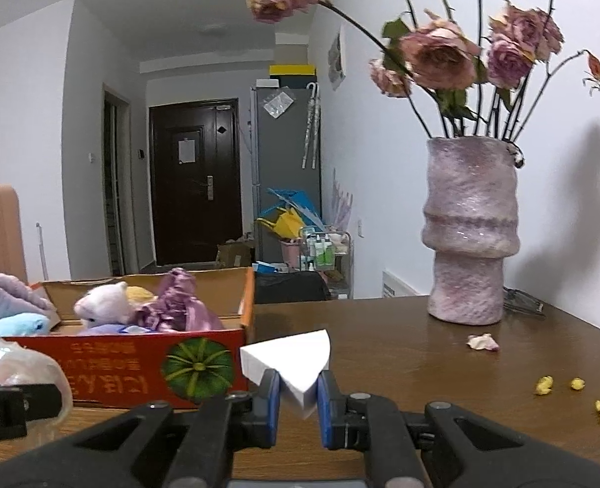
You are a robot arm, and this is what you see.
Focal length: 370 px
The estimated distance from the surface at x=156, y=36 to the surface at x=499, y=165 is 4.1 m.
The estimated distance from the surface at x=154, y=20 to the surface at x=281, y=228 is 2.5 m.
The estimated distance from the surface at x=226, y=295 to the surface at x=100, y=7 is 3.4 m.
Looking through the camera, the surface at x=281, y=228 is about 2.6 m away.
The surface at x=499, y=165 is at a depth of 0.4 m.
